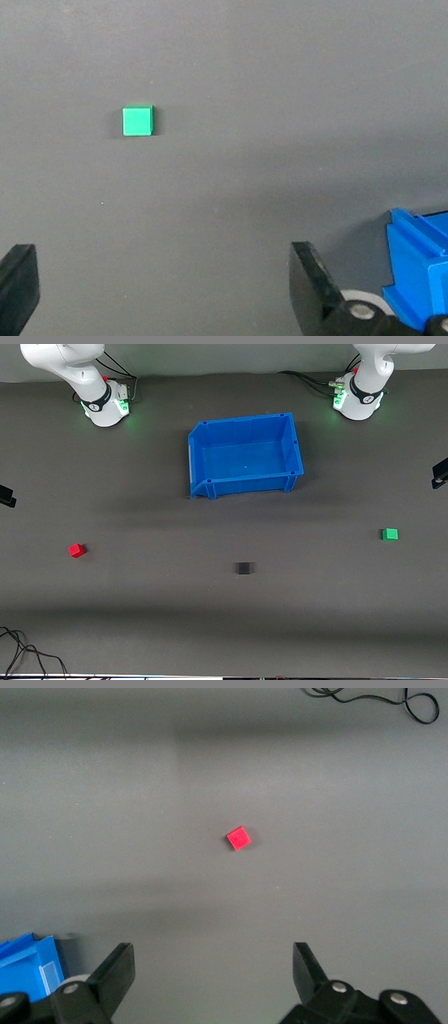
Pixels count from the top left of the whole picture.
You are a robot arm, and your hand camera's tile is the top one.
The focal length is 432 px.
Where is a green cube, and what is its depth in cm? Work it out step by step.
Pixel: (138, 121)
Edge pixels: (122, 120), (153, 120)
Size in the image = 153 - 122 = 31 px
Physical size ≈ 4.1 cm
Distance = focal length × physical size / size in the image = 432 × 4.1 / 31 = 57.1 cm
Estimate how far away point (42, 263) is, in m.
0.616
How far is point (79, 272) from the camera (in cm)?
61.8
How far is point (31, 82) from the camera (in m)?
0.585
